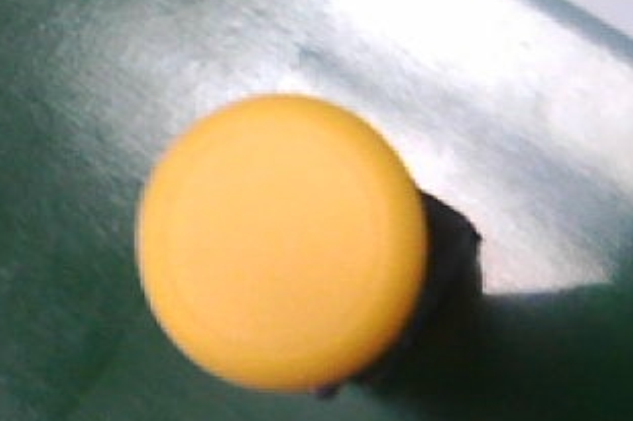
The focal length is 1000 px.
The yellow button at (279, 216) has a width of 1.3 inches.
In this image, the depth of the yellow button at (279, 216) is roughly 4.4 inches.
